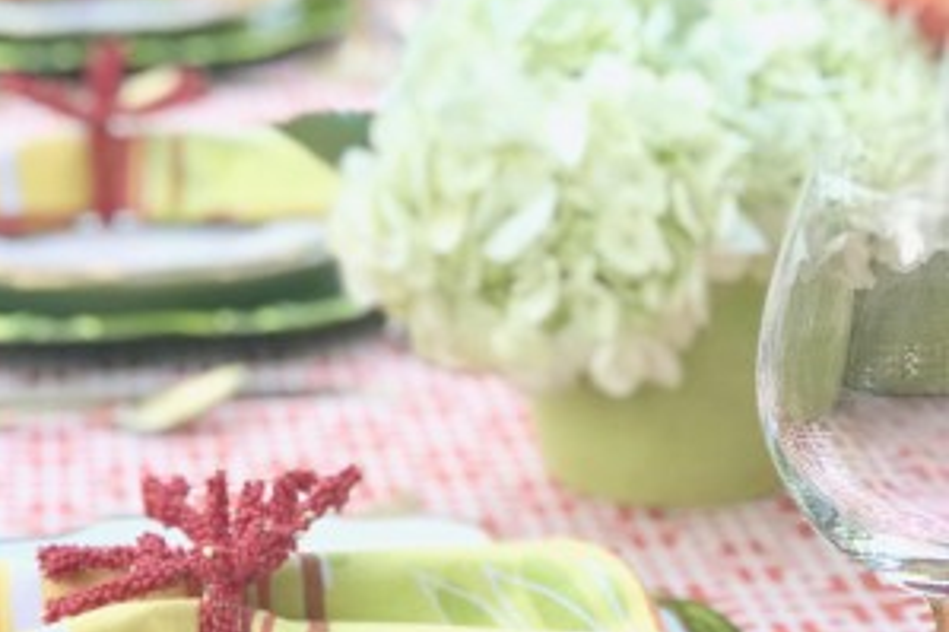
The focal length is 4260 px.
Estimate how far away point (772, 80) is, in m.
1.621
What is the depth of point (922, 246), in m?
1.299
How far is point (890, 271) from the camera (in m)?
1.296
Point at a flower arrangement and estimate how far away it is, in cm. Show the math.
Pixel: (607, 150)
Edge pixels: (347, 277), (887, 17)
Apparent span = √((887 − 347)² + (277 − 17)²) = 599 px
Real span ≈ 22.7 cm
Depth = focal length × real span / apparent span = 4260 × 22.7 / 599 = 161.4 cm
